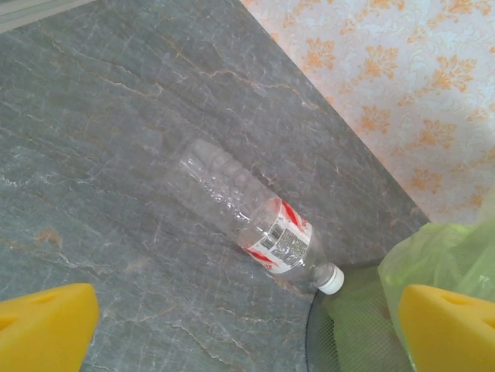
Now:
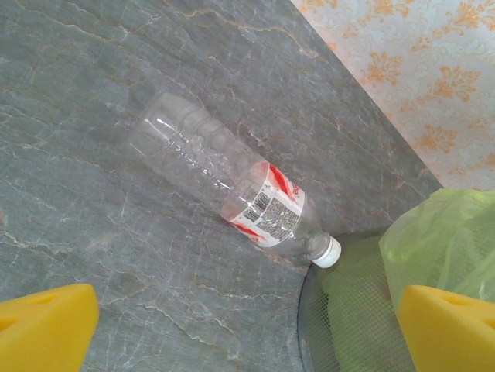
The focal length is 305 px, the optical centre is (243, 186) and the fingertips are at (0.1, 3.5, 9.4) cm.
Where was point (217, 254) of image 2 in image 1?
[234, 279]
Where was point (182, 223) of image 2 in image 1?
[205, 251]
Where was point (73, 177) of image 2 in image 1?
[115, 208]
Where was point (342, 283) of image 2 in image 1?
[346, 307]
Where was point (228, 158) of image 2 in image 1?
[247, 194]
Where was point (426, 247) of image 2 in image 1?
[418, 271]
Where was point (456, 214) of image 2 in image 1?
[441, 243]
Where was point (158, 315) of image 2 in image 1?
[183, 333]
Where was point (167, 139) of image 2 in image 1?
[199, 177]
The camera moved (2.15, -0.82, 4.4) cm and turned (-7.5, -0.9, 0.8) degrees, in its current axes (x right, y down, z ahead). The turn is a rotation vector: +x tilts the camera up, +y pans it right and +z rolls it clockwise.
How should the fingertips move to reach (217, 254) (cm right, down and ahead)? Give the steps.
Match in image 1: (234, 279)
Lens distortion: small
Without the rotation = (234, 279) rotated by (7.5, 0.9, -0.8) degrees = (240, 237)
Disparity in x = 240 − 217 = 23 px
Pixels from centre = 240 − 243 = -3 px
Depth = (focal length × move right − pixels from centre × move ahead) ÷ disparity = (305 × 2.15 − (-3) × 4.4) ÷ 23 = (655.75 − (-13.2)) ÷ 23 = 668.95 ÷ 23 = 29.1 cm
Right of the camera = (x − centre x) × depth ÷ focal length = (217 − 243) × 29.1 ÷ 305 = -2.5 cm
Down from the camera = (y − centre y) × depth ÷ focal length = (254 − 186) × 29.1 ÷ 305 = 6.5 cm
Offset = (right, down, depth) − fingertips = (-2.5, 6.5, 29.1) − (0.1, 3.5, 9.4) = (-2.6, 3.0, 19.7) cm
Between the fingers? no
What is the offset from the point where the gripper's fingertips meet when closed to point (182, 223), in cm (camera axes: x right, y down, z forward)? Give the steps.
Match in image 1: (205, 251)
Lens distortion: small
Without the rotation = (205, 251) rotated by (7.5, 0.9, -0.8) degrees = (211, 211)
Disparity in x = 211 − 182 = 29 px
Pixels from centre = 211 − 243 = -32 px
Depth = (focal length × move right − pixels from centre × move ahead) ÷ disparity = (305 × 2.15 − (-32) × 4.4) ÷ 29 = (655.75 − (-140.8)) ÷ 29 = 796.55 ÷ 29 = 27.5 cm
Right of the camera = (x − centre x) × depth ÷ focal length = (182 − 243) × 27.5 ÷ 305 = -5.5 cm
Down from the camera = (y − centre y) × depth ÷ focal length = (223 − 186) × 27.5 ÷ 305 = 3.3 cm
Offset = (right, down, depth) − fingertips = (-5.5, 3.3, 27.5) − (0.1, 3.5, 9.4) = (-5.6, -0.2, 18.1) cm
Between the fingers? no
